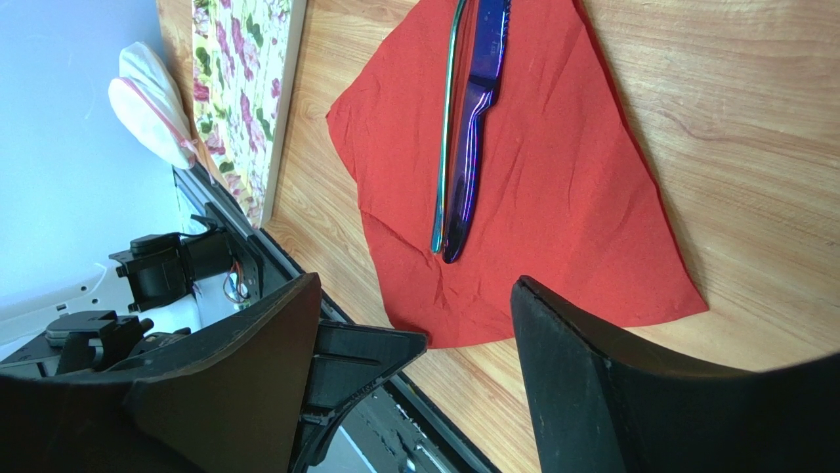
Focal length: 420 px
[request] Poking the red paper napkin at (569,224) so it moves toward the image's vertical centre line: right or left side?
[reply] right
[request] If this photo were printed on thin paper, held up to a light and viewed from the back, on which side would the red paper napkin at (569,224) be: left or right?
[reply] left
